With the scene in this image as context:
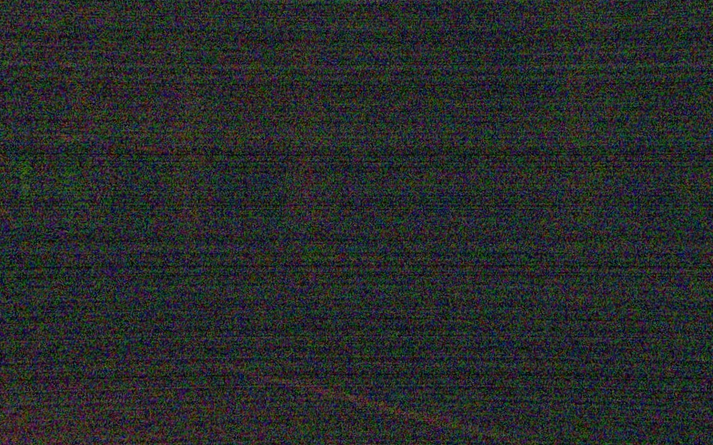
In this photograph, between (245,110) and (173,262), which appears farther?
(245,110)

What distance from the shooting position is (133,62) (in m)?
18.4

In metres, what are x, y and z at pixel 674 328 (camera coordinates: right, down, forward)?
(3.81, 1.23, 8.34)

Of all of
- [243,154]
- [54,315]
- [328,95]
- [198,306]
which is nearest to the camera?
[54,315]

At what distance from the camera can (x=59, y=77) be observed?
19560mm

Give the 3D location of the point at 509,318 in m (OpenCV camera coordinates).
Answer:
(2.05, 1.24, 9.43)

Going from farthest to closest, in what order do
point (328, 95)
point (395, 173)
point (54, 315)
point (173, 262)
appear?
point (395, 173)
point (173, 262)
point (328, 95)
point (54, 315)

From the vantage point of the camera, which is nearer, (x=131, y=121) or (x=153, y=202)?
(x=131, y=121)

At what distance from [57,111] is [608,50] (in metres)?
19.6

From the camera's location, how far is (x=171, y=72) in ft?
64.1

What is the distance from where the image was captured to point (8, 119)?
26416 millimetres

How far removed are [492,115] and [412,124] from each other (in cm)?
342

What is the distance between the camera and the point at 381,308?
1066 cm

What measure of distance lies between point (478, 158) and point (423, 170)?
3.70 meters

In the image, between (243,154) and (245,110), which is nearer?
(245,110)

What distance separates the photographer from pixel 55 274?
17.8 metres

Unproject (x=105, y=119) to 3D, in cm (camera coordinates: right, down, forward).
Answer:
(-757, -303, 2191)

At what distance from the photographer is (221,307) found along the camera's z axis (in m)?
11.3

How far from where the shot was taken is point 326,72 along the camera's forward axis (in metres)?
14.9

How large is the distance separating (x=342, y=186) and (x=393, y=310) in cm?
4510

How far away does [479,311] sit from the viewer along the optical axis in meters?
10.1

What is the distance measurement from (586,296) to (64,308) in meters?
8.02

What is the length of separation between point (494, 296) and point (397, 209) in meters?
31.3
